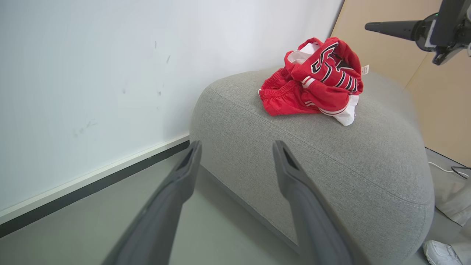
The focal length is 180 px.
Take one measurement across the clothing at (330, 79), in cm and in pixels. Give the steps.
Physical size: about 18.2 cm
Edge pixels: (275, 72), (362, 84)
Size in the image = sqrt((362 - 275)^2 + (84 - 72)^2) = 88 px
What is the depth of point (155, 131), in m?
0.55
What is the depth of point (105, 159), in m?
0.47
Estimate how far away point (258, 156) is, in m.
0.37
